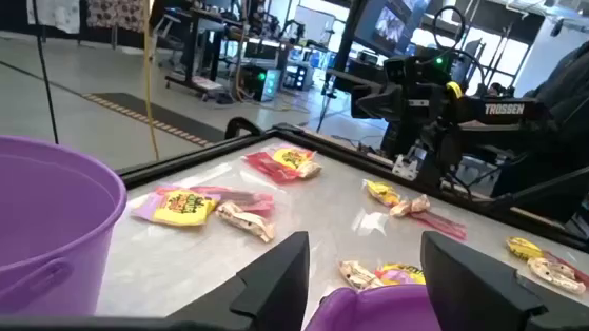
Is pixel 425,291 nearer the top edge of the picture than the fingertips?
nope
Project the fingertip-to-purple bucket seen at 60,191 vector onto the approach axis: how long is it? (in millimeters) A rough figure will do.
~114 millimetres
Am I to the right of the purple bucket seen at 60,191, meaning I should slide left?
yep
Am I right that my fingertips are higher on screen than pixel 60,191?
nope
